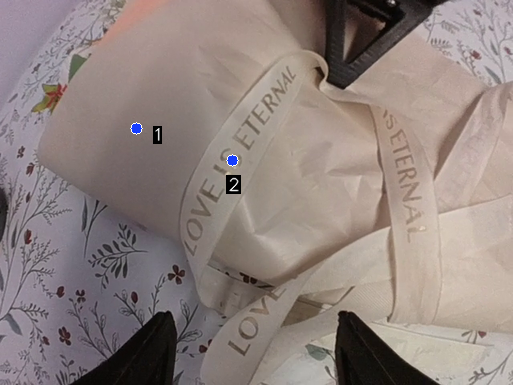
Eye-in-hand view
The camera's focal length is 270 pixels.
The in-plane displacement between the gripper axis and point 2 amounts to one centimetre to the left and five centimetres up.
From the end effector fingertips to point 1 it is ten centimetres.
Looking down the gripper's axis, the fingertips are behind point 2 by five centimetres.
